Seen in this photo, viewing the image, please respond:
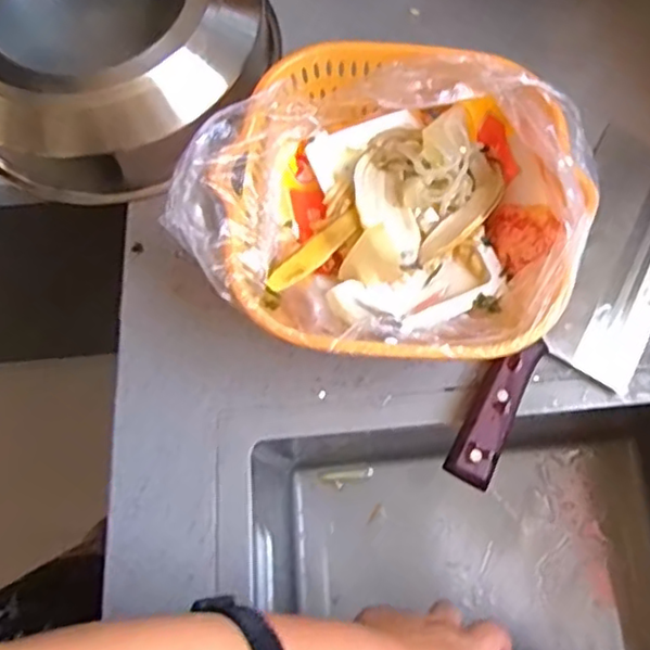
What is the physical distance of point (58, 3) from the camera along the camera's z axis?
57.7 centimetres

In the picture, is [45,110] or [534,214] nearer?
[534,214]

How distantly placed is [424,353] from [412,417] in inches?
3.92

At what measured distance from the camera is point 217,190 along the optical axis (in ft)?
1.43

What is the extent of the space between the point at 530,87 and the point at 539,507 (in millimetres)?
411

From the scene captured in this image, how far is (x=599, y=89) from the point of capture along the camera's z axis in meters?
0.61

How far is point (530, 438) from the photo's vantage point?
67.2cm

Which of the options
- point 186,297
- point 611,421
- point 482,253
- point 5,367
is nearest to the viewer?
point 482,253

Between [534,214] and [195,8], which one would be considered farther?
[195,8]

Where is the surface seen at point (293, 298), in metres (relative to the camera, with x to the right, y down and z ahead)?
(-0.018, -0.020, 0.446)

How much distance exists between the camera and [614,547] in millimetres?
674

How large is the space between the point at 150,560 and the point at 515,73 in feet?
1.32

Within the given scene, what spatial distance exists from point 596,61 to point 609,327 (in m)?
0.29

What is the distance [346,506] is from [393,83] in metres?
0.40

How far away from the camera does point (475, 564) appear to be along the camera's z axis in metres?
0.66

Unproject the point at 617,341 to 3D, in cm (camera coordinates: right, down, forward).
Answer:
(21.7, 1.0, 49.2)

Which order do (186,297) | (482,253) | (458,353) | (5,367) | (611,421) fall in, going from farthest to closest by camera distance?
(5,367) > (611,421) > (186,297) > (482,253) > (458,353)

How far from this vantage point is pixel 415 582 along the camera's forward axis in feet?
2.18

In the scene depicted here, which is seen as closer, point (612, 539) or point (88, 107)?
point (88, 107)

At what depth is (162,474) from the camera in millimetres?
491

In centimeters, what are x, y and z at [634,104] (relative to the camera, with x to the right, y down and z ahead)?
(30.0, -21.4, 60.6)

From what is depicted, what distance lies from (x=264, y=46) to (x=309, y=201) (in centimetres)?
14.5

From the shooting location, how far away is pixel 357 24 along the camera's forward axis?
602mm
